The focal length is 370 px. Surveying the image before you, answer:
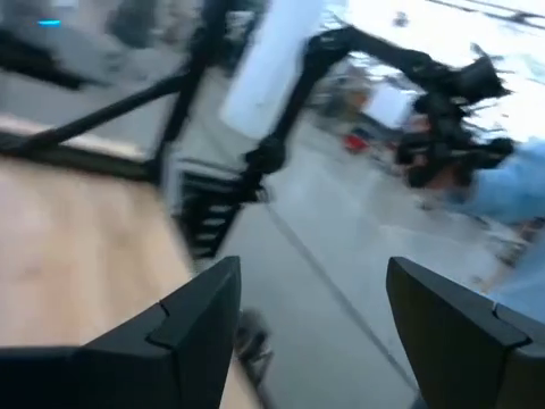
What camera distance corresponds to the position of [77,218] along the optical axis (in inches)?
24.09

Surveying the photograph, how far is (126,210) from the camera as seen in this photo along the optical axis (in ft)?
2.30

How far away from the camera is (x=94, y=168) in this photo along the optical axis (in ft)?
2.44

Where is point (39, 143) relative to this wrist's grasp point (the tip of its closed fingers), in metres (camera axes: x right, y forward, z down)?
(-0.441, 0.573, -0.131)

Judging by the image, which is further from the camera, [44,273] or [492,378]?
[44,273]

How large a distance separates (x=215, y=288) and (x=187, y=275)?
1.828 feet

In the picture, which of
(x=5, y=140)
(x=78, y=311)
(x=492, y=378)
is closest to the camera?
(x=492, y=378)

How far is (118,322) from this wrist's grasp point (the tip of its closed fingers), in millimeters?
432

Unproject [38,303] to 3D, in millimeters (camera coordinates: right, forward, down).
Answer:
(-275, 434, 117)

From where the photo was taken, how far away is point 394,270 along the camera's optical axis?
0.330 ft

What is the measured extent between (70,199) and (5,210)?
11.0cm

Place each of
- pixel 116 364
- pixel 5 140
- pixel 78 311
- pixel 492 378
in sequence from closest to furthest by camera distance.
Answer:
1. pixel 116 364
2. pixel 492 378
3. pixel 78 311
4. pixel 5 140

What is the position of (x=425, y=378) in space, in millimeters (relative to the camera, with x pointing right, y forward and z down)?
(36, 84, 41)

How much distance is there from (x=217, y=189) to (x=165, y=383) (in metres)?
0.80

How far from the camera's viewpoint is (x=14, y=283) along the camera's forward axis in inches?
17.52

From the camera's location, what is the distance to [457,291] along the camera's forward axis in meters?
0.08

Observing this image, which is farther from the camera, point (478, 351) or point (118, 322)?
point (118, 322)

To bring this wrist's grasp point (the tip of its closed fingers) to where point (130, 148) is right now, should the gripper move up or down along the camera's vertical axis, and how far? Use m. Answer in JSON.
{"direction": "up", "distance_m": 0.136}

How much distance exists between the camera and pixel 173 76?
2.266ft

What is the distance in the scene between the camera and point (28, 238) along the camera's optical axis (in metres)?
0.52

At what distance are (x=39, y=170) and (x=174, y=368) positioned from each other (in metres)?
0.75

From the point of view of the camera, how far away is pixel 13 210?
557mm

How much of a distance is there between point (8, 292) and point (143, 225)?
26.8cm

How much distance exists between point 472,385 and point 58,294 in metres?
0.50

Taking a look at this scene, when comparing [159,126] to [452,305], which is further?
[159,126]

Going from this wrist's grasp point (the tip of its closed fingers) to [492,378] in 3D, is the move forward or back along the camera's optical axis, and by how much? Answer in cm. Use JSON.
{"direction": "back", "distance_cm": 4.7}

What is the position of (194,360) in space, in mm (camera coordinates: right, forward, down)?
(-14, 67, 28)
